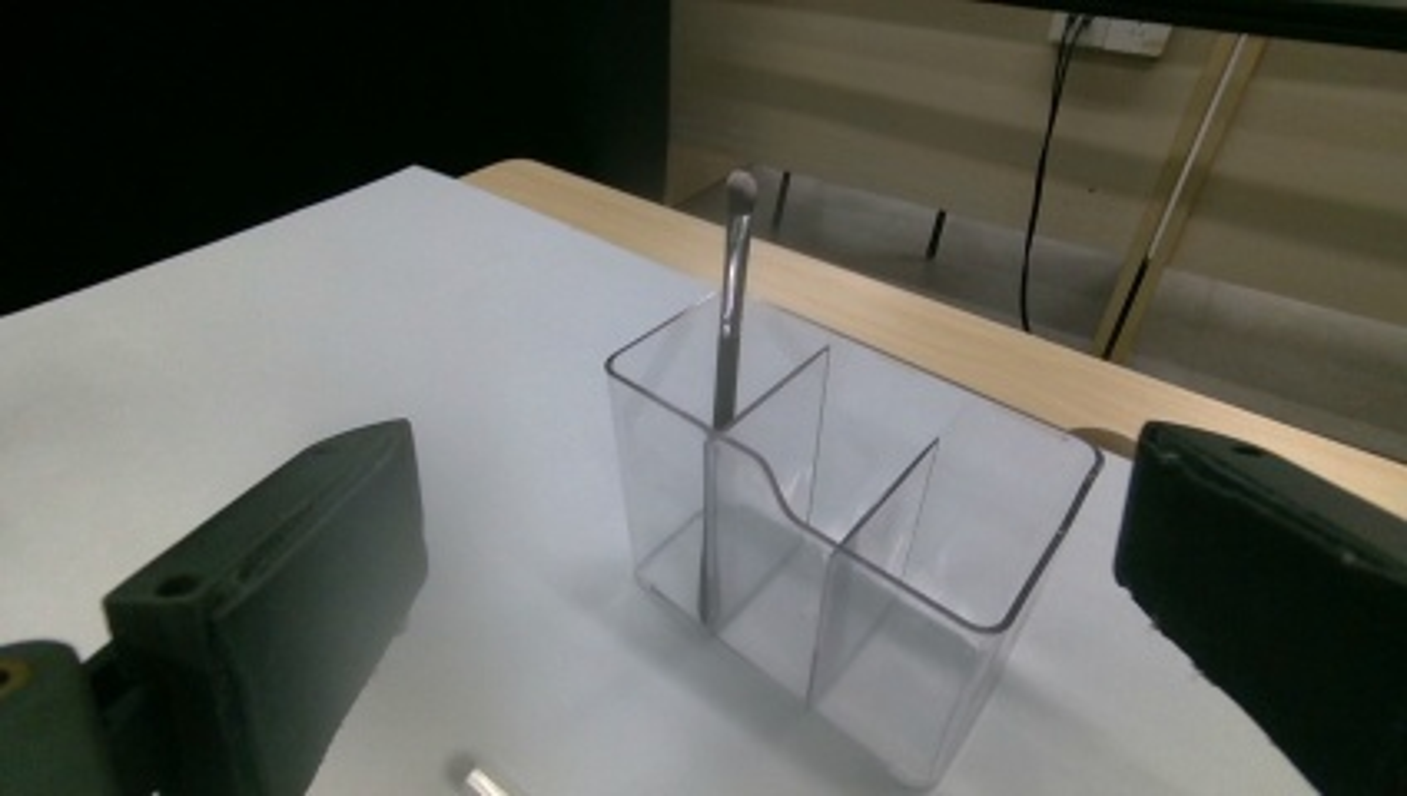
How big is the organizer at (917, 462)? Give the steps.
Physical span ≈ 12.5 cm
Edges: (615, 429), (1021, 626)
Apparent span = √((1021 - 615)² + (626 - 429)²) = 451 px
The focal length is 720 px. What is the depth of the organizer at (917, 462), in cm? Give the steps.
Depth = focal length · physical span / apparent span = 720 · 12.5 / 451 = 20.0 cm
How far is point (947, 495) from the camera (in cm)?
22.2
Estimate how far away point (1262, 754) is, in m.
0.221
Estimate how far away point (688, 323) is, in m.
0.237
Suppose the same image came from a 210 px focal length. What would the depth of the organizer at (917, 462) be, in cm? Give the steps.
Depth = focal length · physical span / apparent span = 210 · 12.5 / 451 = 5.8 cm
